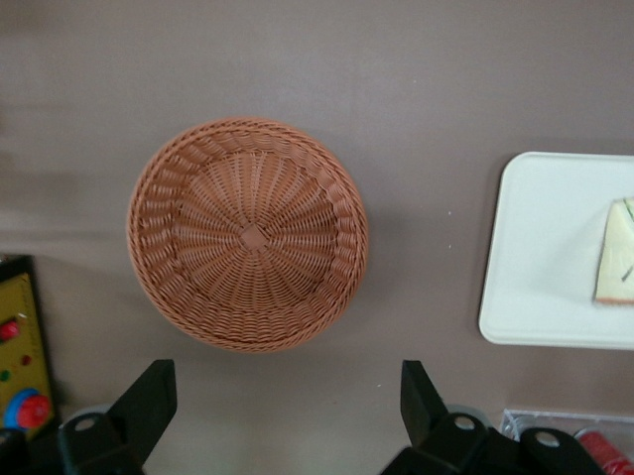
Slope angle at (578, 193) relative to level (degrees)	0
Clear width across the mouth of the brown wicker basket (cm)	27
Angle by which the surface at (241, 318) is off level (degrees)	58
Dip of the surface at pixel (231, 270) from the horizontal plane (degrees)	4
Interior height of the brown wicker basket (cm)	4
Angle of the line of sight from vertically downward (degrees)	14
